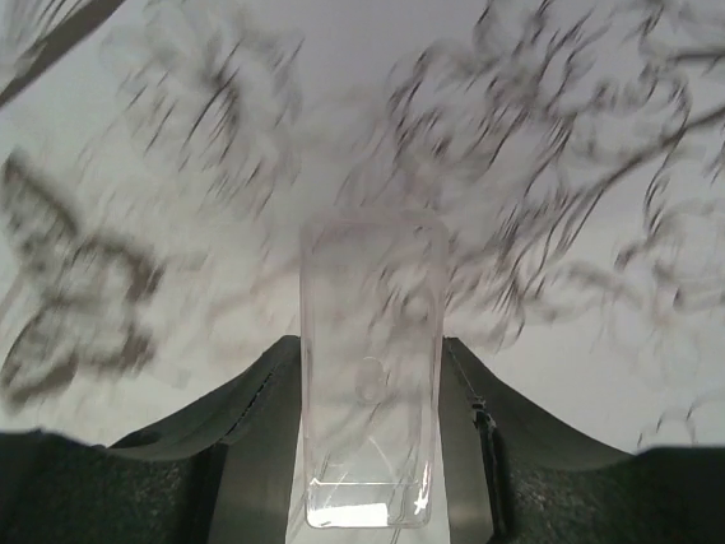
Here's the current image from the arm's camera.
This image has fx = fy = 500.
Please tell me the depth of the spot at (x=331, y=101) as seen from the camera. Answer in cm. From the lens, the spot at (x=331, y=101) is about 14.9 cm away.
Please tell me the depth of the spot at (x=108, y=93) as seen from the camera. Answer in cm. From the lens, the spot at (x=108, y=93) is about 14.9 cm away.
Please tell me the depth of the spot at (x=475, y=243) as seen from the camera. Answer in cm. From the lens, the spot at (x=475, y=243) is about 16.3 cm away.
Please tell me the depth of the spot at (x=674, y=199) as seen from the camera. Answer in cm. From the lens, the spot at (x=674, y=199) is about 15.8 cm away.
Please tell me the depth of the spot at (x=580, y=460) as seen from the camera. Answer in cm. From the lens, the spot at (x=580, y=460) is about 6.2 cm away.
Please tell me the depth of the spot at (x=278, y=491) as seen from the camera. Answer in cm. From the lens, the spot at (x=278, y=491) is about 10.8 cm away.
